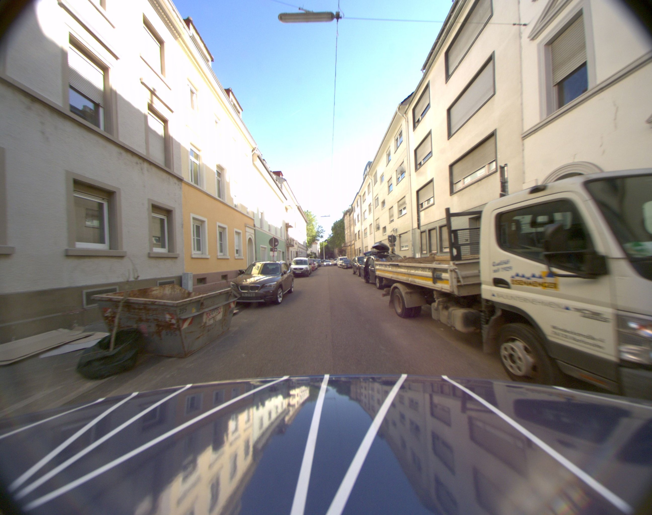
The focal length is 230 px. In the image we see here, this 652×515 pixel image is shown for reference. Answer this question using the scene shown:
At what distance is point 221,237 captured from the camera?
13119mm

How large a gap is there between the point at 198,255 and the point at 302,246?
136 feet

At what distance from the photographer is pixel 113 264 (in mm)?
6221

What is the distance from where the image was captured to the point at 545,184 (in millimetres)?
6356

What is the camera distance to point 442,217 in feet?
39.7

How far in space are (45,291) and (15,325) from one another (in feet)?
2.50

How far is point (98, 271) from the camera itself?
5811mm

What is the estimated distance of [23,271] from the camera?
4408mm

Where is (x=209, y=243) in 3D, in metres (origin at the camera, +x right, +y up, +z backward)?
(-5.81, 0.84, -11.31)

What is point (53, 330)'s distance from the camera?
4741 mm

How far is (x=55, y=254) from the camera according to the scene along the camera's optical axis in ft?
16.1

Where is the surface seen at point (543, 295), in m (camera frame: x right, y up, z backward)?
(1.99, -0.32, -2.11)

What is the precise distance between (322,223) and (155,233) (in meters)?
70.1

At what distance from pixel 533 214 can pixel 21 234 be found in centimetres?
813

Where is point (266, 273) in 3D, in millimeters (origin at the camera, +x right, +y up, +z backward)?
(-2861, -625, -10840)

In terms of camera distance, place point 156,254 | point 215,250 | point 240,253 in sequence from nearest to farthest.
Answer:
point 156,254 → point 215,250 → point 240,253

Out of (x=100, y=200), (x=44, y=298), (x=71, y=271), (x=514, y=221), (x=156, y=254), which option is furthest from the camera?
(x=156, y=254)

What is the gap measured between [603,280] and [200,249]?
1220 centimetres

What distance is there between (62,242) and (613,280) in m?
8.58

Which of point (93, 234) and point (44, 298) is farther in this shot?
point (93, 234)

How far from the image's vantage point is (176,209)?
895cm

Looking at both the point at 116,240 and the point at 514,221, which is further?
the point at 116,240

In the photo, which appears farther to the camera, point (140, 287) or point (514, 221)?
point (140, 287)
